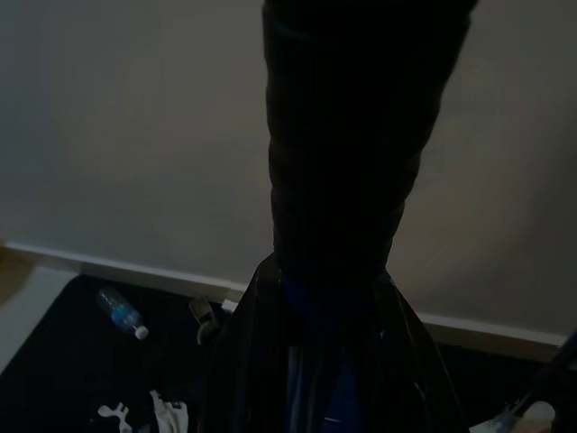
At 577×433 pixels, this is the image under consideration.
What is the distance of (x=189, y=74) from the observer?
43.7 centimetres

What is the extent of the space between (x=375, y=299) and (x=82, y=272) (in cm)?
120.4

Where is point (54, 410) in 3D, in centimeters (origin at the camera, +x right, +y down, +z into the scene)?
(-54.3, 45.2, 83.8)

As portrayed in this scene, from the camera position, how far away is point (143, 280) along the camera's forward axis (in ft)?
3.23

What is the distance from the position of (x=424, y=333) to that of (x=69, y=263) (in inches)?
47.06

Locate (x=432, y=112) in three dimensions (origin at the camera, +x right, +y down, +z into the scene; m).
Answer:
(0.031, -0.022, 0.080)

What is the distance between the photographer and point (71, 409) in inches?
32.78

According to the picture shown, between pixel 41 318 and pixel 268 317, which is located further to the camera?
pixel 41 318

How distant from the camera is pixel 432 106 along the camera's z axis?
0.257 feet

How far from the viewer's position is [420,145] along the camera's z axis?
84mm

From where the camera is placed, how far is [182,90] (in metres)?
0.46

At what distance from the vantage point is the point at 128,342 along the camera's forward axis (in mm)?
914

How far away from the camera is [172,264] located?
885 mm

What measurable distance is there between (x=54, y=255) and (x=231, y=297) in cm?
55.5

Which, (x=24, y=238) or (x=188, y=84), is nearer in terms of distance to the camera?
(x=188, y=84)

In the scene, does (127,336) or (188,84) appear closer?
(188,84)

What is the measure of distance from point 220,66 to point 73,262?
0.88 meters

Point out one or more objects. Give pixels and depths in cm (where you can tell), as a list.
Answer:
- blue handle (343,397)
- small bottle (120,316): 91.2 cm
